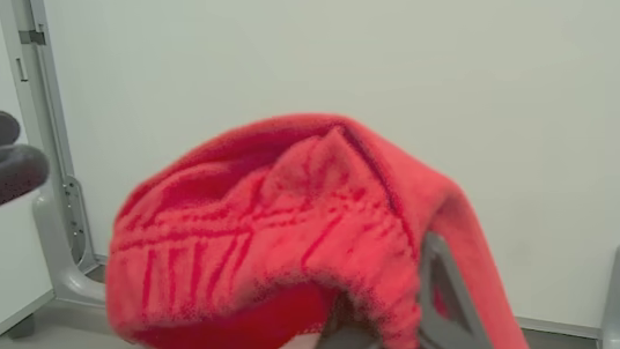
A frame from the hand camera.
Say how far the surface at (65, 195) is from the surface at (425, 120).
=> About 655 mm.
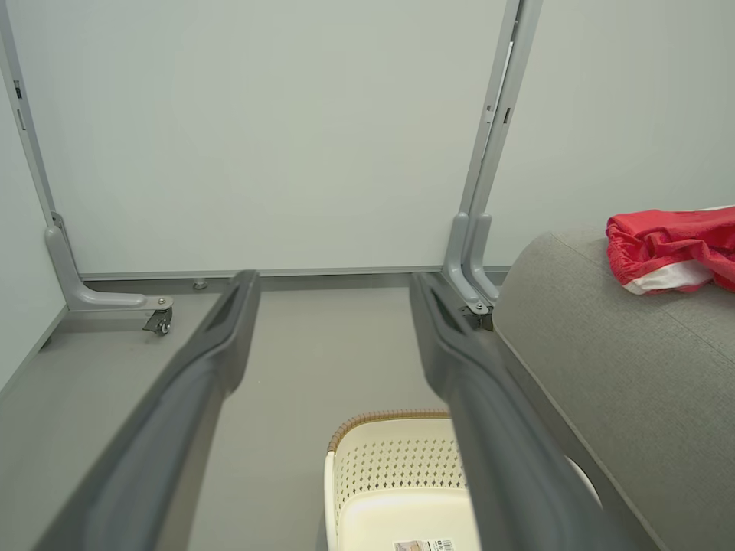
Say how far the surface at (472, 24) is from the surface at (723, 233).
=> About 595 mm.
